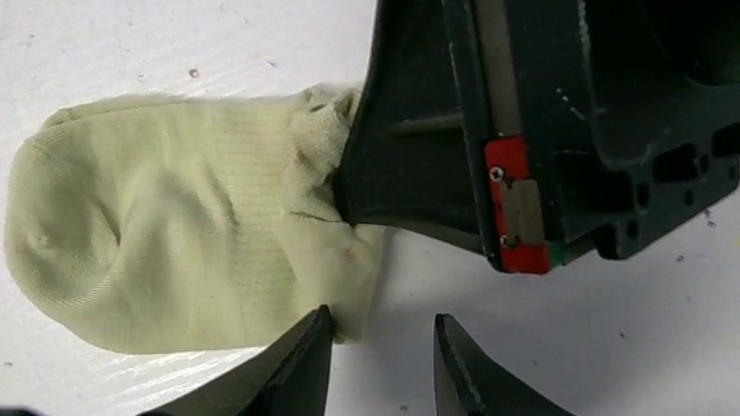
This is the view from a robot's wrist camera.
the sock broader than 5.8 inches no
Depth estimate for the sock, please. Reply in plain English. Roughly 6.3 inches from the viewpoint.
